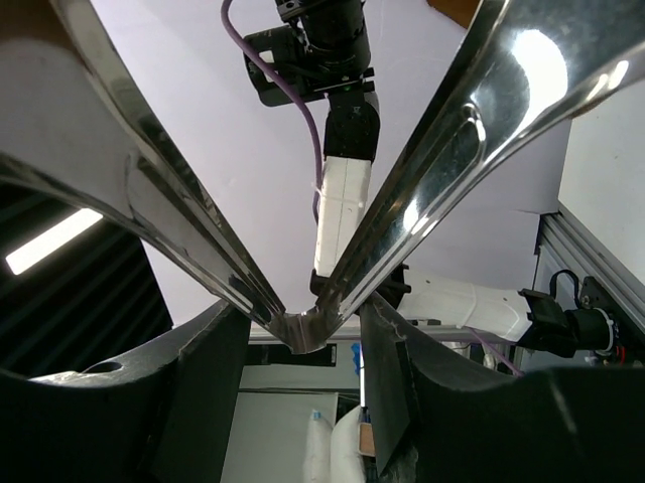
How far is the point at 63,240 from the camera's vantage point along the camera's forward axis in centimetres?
224.5

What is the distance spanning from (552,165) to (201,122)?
0.711 meters

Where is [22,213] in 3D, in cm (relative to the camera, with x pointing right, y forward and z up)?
(-159.4, 207.1, 17.9)

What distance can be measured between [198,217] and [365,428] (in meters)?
2.960

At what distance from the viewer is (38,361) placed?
2144 mm

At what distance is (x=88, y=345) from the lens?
98.83 inches

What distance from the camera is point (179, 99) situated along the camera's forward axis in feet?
2.576

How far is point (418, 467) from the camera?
7.0 centimetres

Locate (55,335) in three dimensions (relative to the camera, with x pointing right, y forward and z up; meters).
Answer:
(-1.560, 2.282, -0.516)

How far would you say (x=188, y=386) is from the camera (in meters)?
0.078

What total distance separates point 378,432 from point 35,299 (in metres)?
2.597

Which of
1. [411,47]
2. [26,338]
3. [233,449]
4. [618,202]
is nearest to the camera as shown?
[618,202]

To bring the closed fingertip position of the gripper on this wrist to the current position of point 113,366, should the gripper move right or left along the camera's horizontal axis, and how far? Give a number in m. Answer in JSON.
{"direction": "left", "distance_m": 0.032}

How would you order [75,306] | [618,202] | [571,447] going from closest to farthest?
1. [571,447]
2. [618,202]
3. [75,306]

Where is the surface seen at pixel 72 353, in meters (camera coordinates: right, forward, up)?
(-1.527, 2.378, -0.648)

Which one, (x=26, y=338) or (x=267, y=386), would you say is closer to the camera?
(x=26, y=338)

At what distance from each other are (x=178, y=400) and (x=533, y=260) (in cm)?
95.3

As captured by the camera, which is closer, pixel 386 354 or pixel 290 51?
pixel 386 354

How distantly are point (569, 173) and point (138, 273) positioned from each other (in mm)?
3030

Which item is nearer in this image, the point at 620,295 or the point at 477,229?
the point at 620,295

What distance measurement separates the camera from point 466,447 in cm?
5.1

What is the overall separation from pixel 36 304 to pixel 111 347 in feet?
2.330

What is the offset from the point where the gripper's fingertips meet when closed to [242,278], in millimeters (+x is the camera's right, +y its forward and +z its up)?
(-14, -47, 9)

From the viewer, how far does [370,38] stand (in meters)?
0.698

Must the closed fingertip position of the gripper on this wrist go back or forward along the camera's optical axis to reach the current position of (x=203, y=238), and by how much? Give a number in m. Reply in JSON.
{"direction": "back", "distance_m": 0.064}

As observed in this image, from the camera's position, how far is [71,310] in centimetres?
237.0

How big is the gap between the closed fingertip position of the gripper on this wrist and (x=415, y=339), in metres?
0.064
